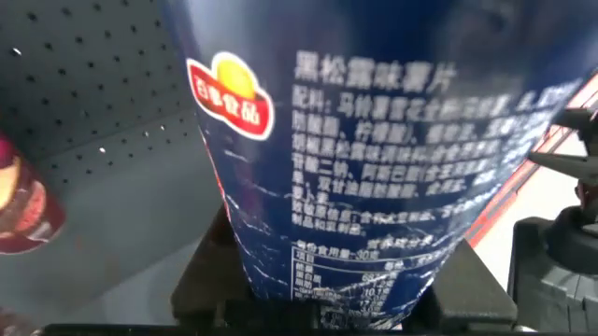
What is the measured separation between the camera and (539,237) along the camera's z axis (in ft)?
1.459

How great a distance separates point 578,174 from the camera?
341mm

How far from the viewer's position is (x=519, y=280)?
1.382 feet

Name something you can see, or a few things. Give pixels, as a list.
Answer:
- blue chip can (355, 160)

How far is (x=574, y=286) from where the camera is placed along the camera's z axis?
398 millimetres

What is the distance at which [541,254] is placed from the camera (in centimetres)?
43.0
